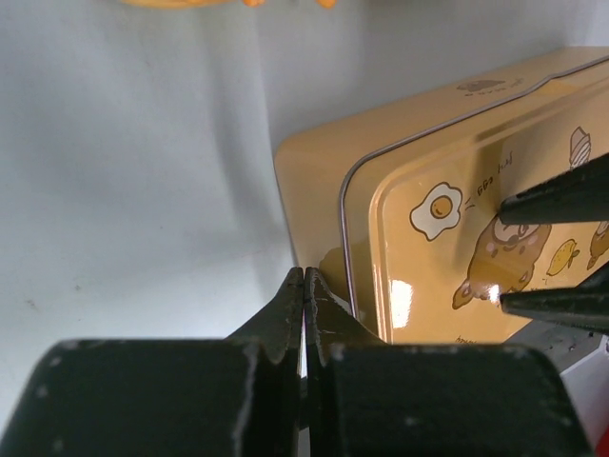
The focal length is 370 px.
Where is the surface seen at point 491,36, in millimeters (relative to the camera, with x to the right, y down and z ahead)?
(89, -94, 178)

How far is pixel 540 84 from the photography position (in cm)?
14.6

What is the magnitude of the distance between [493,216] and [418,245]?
0.037 meters

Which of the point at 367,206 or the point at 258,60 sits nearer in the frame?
the point at 367,206

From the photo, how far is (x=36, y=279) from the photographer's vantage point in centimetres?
12.9

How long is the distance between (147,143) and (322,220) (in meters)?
0.066

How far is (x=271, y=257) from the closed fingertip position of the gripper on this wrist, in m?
0.027

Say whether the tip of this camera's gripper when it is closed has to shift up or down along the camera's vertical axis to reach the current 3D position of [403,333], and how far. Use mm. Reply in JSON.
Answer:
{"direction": "down", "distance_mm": 19}

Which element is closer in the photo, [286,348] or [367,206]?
[286,348]

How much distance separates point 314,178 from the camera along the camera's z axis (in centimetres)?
12.5

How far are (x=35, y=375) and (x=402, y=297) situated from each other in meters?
0.108

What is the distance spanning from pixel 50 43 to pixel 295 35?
78 mm

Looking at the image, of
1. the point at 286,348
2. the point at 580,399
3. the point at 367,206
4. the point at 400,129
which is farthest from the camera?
the point at 580,399

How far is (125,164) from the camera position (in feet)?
0.418

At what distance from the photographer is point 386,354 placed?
33mm

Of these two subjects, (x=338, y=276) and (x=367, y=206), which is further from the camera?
(x=338, y=276)

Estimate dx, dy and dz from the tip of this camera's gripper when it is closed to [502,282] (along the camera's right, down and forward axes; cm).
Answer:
(8.4, 0.4, 0.7)

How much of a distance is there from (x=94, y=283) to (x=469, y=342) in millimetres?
153

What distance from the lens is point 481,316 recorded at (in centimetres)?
15.7

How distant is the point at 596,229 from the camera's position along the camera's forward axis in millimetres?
185

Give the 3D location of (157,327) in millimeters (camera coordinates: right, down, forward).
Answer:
(-64, 41, 158)

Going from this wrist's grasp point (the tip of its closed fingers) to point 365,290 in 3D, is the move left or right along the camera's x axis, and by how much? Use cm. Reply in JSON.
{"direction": "right", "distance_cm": 2.1}

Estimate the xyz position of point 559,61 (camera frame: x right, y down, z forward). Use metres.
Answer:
(0.119, -0.080, 0.173)

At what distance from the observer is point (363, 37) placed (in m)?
0.149

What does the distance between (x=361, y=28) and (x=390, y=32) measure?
1.5 centimetres

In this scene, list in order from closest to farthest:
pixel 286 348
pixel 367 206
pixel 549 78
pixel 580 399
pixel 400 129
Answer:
pixel 286 348 < pixel 367 206 < pixel 400 129 < pixel 549 78 < pixel 580 399

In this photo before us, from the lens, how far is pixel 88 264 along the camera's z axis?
0.135 metres
